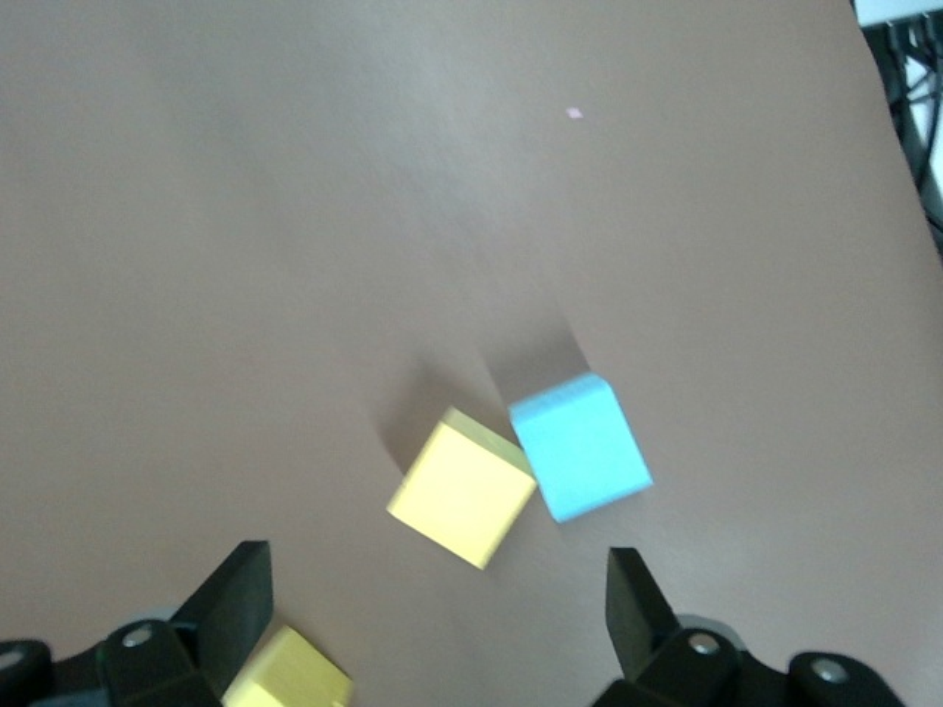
To be level with the blue block, the gripper must still advance 0.151 m.
From the hand's current position, the blue block is to the right.
The vertical component of the blue block's offset from the gripper axis, in the wrist image, is 0.012 m up.
